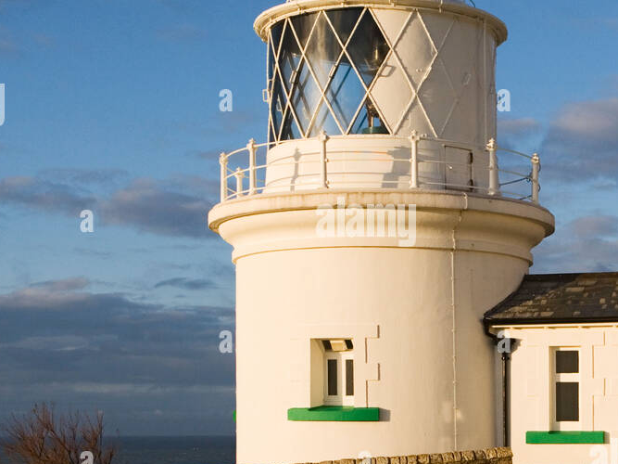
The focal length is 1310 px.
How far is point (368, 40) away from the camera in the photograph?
19903mm

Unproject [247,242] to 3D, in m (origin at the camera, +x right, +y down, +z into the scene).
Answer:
(-0.94, 0.17, 20.36)

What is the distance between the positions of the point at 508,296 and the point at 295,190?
12.4 feet

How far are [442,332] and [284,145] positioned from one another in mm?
3790

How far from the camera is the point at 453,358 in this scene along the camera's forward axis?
1943 centimetres

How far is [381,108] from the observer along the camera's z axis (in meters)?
19.8

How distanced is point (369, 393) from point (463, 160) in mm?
3851

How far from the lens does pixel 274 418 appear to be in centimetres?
1973

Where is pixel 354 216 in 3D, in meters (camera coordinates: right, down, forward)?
(0.67, -0.22, 19.24)

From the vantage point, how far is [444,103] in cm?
2005

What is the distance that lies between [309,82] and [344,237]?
2.60 metres

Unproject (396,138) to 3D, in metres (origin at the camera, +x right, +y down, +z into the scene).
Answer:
(1.30, -1.39, 19.61)

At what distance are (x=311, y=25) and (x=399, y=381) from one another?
18.3 ft

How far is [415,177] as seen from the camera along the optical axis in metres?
19.1

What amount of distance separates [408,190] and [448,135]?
152cm

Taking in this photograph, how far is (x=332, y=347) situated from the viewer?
19.8 m

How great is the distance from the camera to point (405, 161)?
1955 cm

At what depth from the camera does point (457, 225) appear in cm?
1945
